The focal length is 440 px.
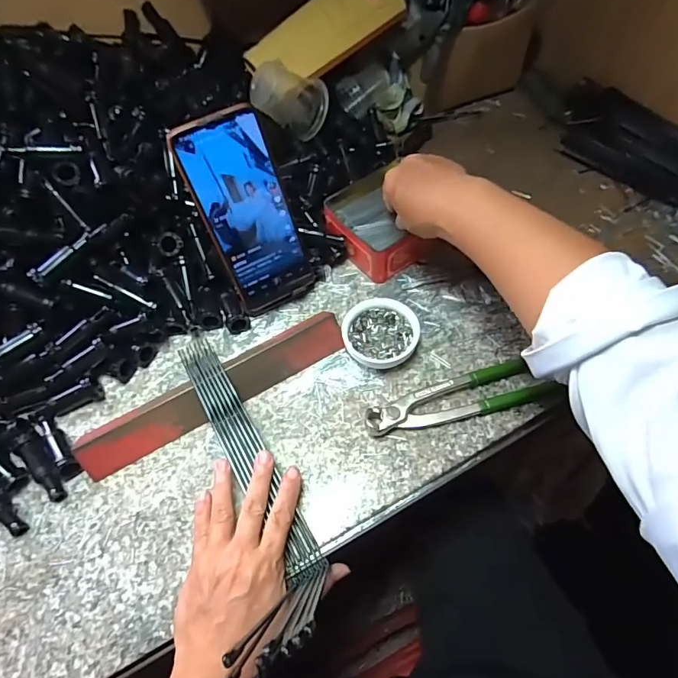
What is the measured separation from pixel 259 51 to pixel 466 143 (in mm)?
305

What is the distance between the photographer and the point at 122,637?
316 millimetres

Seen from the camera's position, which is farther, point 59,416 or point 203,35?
point 203,35

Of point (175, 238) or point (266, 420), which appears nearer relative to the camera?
point (266, 420)

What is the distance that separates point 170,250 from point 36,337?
150 mm

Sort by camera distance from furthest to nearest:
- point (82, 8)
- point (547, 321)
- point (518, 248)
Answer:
point (82, 8) → point (518, 248) → point (547, 321)

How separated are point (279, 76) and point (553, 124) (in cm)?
41.6

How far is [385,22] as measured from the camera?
602 mm

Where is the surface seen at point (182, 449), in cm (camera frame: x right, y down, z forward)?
(-14.2, 10.3, 39.6)

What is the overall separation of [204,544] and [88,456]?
0.14 m

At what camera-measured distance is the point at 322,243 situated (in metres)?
0.48

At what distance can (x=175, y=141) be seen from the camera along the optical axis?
1.203 feet

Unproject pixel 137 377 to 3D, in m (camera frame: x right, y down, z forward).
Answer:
(-0.202, 0.042, 0.444)

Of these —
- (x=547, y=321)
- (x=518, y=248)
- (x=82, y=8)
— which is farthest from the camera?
(x=82, y=8)

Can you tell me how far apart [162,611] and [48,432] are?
0.637 ft

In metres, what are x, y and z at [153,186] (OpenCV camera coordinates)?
(-0.190, -0.153, 0.473)

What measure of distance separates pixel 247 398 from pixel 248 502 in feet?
0.36

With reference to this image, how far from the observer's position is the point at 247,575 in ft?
1.00

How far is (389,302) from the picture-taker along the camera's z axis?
1.458ft

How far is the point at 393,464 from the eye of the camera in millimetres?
375

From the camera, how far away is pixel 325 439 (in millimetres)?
392

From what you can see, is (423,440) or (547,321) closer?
(547,321)

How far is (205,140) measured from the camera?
14.74 inches
